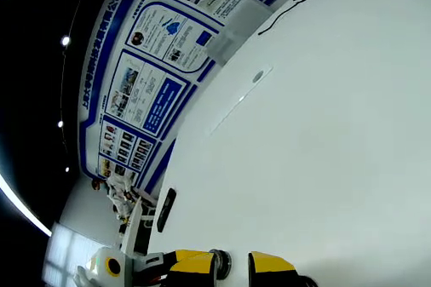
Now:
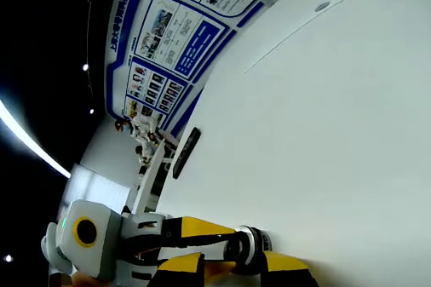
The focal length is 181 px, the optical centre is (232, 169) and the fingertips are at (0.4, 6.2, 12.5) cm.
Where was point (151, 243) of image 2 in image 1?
[157, 273]
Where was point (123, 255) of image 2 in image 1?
[137, 283]
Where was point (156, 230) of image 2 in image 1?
[159, 261]
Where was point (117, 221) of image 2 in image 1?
[130, 261]
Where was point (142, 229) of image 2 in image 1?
[149, 263]
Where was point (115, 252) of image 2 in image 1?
[132, 281]
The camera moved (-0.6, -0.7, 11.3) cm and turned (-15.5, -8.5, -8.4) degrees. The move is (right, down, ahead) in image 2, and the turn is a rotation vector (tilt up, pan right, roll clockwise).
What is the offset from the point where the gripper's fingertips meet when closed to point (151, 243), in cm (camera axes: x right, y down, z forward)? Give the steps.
Match in image 1: (157, 273)
Lens distortion: too large to triangulate
Estimated depth ≈ 14.9 cm
Right of the camera ≈ -7.7 cm
Down from the camera ≈ 7.0 cm
From the fingertips = (right, down, depth) - fingertips = (-7.7, 7.0, 14.9) - (0.4, 6.2, 12.5) = (-8.1, 0.8, 2.4) cm
Would the fingertips close on that exact spot? no
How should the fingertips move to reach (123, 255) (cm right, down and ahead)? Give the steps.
Match in image 1: (137, 283)
Lens distortion: too large to triangulate
Estimated depth ≈ 14.4 cm
Right of the camera ≈ -11.2 cm
Down from the camera ≈ 8.8 cm
From the fingertips = (right, down, depth) - fingertips = (-11.2, 8.8, 14.4) - (0.4, 6.2, 12.5) = (-11.6, 2.6, 1.9) cm
Would the fingertips close on that exact spot? no
